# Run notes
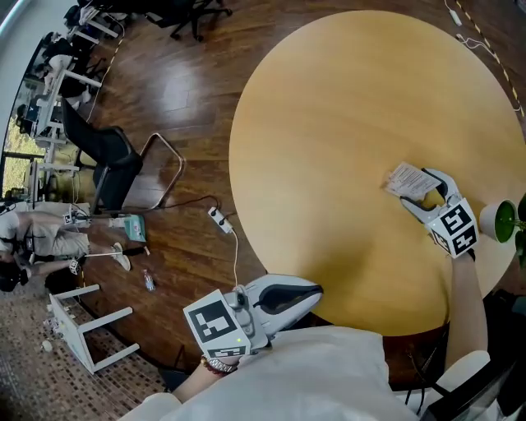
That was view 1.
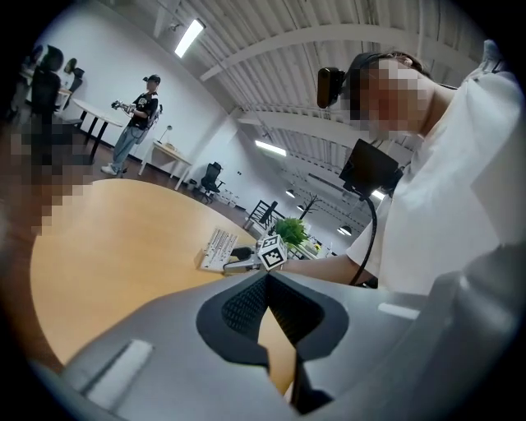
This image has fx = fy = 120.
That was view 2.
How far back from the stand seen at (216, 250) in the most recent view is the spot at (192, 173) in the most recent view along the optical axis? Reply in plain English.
The spot at (192, 173) in the most recent view is 3.07 metres farther back.
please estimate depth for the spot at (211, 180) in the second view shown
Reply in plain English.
Its depth is about 3.63 metres.
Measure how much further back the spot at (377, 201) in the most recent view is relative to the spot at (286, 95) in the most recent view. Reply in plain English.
0.84 metres.
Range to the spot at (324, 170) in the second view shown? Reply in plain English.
The camera is 3.76 metres from the spot at (324, 170) in the second view shown.
